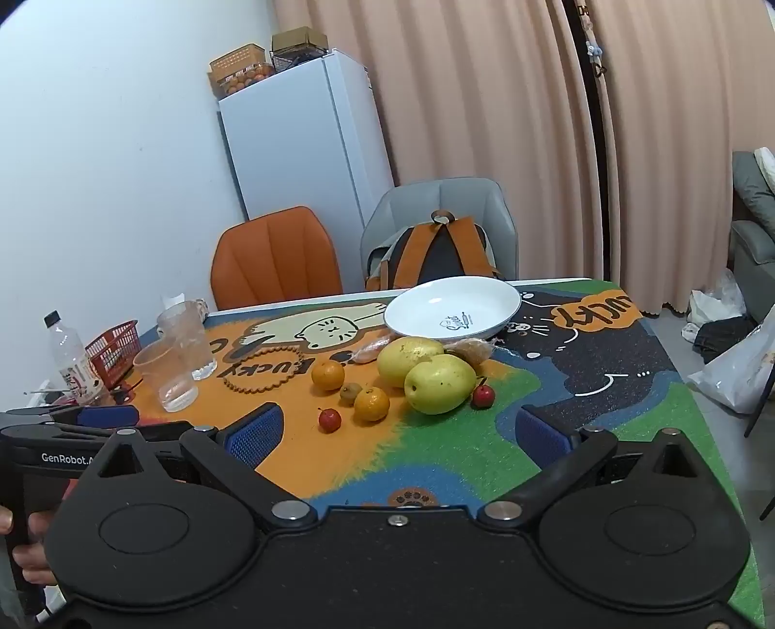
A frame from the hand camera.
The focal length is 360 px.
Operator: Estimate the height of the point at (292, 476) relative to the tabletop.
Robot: 0.0 cm
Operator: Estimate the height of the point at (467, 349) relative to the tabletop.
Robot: 4.3 cm
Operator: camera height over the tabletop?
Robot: 27.2 cm
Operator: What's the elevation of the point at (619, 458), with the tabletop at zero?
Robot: 19.5 cm
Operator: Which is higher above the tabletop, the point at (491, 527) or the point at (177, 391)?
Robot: The point at (491, 527)
